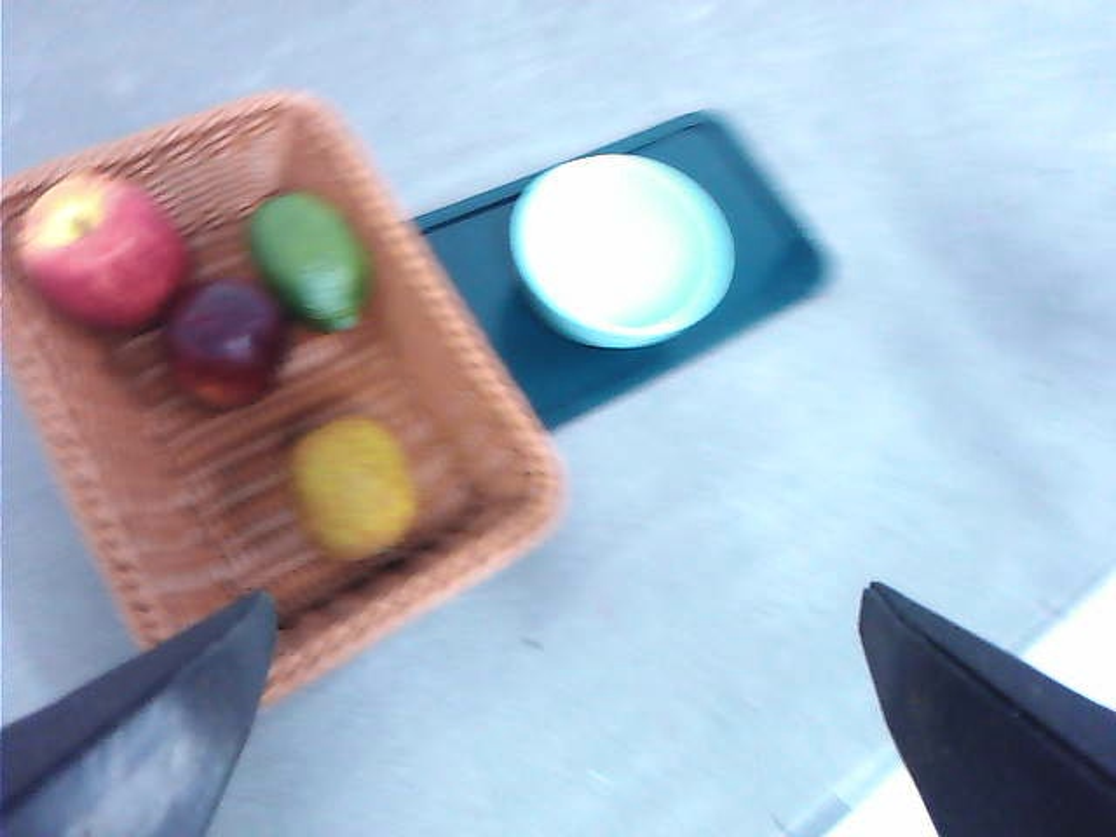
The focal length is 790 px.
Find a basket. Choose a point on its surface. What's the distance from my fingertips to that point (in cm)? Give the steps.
Where the fingertips would meet: pixel (577, 609), depth: about 12.3 cm
Basket: pixel (159, 506), depth: about 38.6 cm
Ahead = object depth - fingertip depth = 38.6 - 12.3 = 26.3 cm
Right of the fingertips: about -20.0 cm
Down from the fingertips: about 1.3 cm
Total distance = sqrt(ahead^2 + right^2 + down^2) = sqrt(26.3^2 + (-20.0)^2 + 1.3^2) = 33.1 cm
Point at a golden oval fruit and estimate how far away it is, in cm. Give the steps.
Location: (354, 485)
Edges: (331, 421), (376, 555)
Size in pixels = sqrt((376 - 331)^2 + (555 - 421)^2) = 141 px
True size: about 6.8 cm
Depth = focal length * true size / size in pixels = 790 * 6.8 / 141 = 38.1 cm
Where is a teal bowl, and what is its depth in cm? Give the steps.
Location: (621, 250)
Edges: (576, 161), (671, 338)
Size in pixels = sqrt((671 - 576)^2 + (338 - 161)^2) = 201 px
True size: about 12.1 cm
Depth = focal length * true size / size in pixels = 790 * 12.1 / 201 = 47.6 cm
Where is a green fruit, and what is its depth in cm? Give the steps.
Location: (309, 260)
Edges: (265, 201), (360, 317)
Size in pixels = sqrt((360 - 265)^2 + (317 - 201)^2) = 150 px
True size: about 7.8 cm
Depth = focal length * true size / size in pixels = 790 * 7.8 / 150 = 41.1 cm
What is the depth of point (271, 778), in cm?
37.1
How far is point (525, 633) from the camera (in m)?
0.417
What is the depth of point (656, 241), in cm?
50.1
